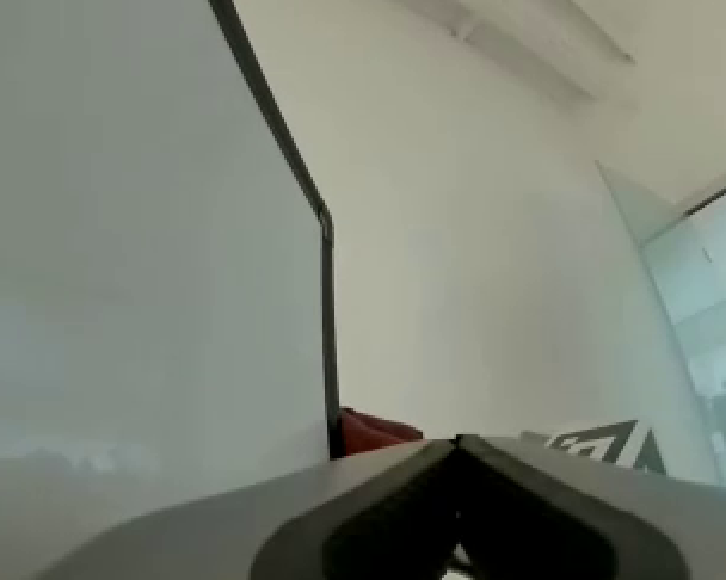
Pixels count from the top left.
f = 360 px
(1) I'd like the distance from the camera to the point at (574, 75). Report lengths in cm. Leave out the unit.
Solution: 187.1
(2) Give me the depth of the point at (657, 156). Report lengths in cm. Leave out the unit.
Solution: 162.3
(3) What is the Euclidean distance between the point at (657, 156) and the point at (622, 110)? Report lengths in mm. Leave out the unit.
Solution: 407
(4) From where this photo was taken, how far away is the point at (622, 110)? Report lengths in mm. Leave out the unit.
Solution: 1769
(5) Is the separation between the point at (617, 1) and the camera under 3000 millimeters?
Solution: Yes
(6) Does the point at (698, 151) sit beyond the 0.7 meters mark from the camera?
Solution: Yes
